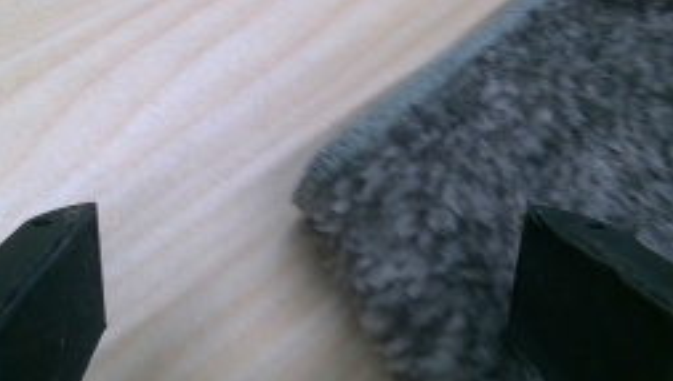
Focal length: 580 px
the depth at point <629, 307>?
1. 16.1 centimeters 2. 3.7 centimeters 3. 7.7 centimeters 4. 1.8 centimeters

3.

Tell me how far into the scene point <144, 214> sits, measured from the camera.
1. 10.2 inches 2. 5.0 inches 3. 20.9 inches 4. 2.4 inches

2.

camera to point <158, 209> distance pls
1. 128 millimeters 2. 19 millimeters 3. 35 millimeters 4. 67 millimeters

1.

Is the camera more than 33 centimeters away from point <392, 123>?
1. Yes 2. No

2.

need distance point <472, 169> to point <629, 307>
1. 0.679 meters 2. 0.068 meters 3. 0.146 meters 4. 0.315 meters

2.

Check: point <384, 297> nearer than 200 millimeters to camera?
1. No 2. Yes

2.

